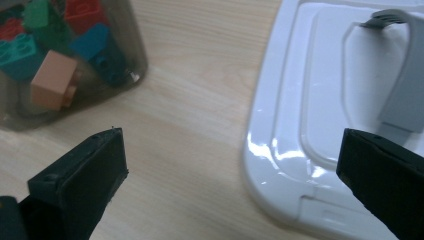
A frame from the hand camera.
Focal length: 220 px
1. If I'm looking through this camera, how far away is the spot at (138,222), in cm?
13.4 cm.
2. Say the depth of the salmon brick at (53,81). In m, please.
0.163 m.
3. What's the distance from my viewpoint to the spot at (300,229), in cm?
12.8 cm.
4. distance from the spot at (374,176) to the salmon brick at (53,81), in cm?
20.1 cm.
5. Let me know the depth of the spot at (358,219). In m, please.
0.127 m.
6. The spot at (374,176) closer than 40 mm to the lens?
No.
